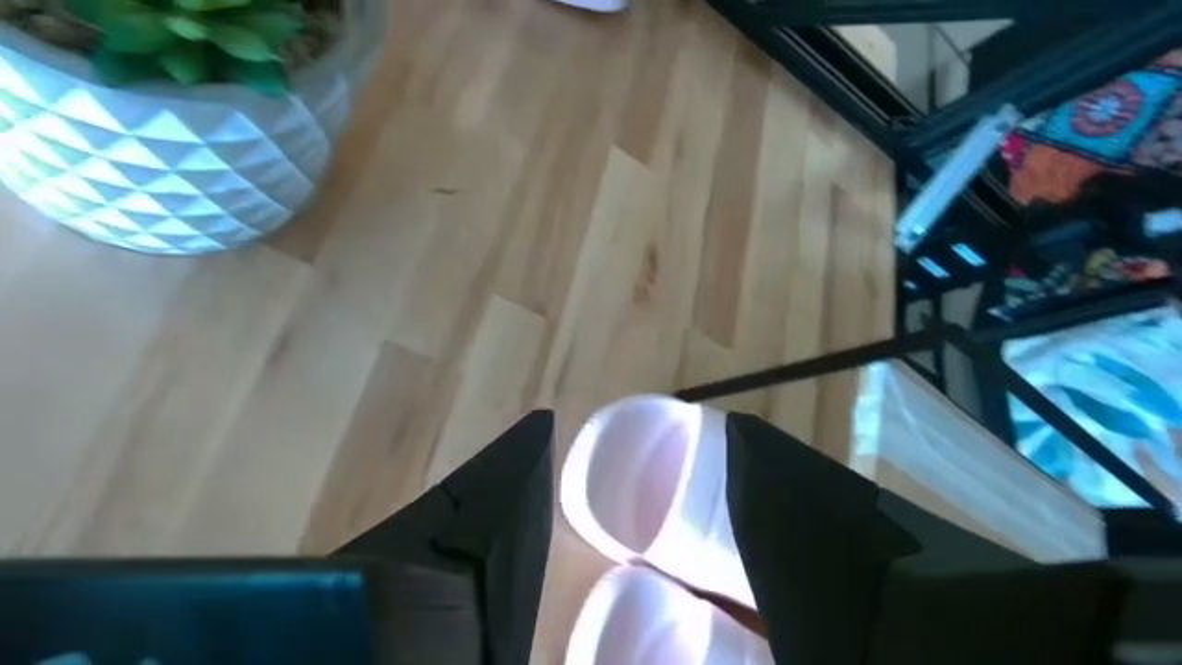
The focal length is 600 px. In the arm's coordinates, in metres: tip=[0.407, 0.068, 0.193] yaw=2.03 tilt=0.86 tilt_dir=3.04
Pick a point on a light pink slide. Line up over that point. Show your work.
Light pink slide: at (641, 486)
Spot straight below the gripper: (386, 509)
Error right in the picture ≈ 0.139 m
Error up in the picture ≈ 0.017 m
Picture right, in the arm's axes = (cos(yaw), sin(yaw)) = (cos(2.03), sin(2.03)) = (-0.443, 0.896)
Picture up, in the arm's axes = (-sin(yaw), cos(yaw)) = (-0.896, -0.443)
Move = error right × picture right + error up × picture up = 0.139 × (-0.443, 0.896) + 0.017 × (-0.896, -0.443) = (-0.077, 0.117) m
Target = tip + move = (0.407, 0.068) + (-0.077, 0.117) = (0.330, 0.185) m
Length of the move = √((-0.077)² + 0.117²) = 0.140 m
Lined up before the move (within 0.02 m)? 0.140 ≥ 0.02, so no
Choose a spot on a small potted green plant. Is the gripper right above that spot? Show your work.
Small potted green plant: at (178, 98)
Spot straight below the gripper: (386, 509)
Error right in the picture ≈ -0.095 m
Error up in the picture ≈ 0.095 m
Picture right, in the arm's axes = (cos(yaw), sin(yaw)) = (cos(2.03), sin(2.03)) = (-0.443, 0.896)
Picture up, in the arm's axes = (-sin(yaw), cos(yaw)) = (-0.896, -0.443)
Move = error right × picture right + error up × picture up = -0.095 × (-0.443, 0.896) + 0.095 × (-0.896, -0.443) = (-0.043, -0.127) m
Target = tip + move = (0.407, 0.068) + (-0.043, -0.127) = (0.364, -0.059) m
Length of the move = √((-0.043)² + (-0.127)²) = 0.134 m
Lined up (within 0.02 m)? 0.134 ≥ 0.02, so no
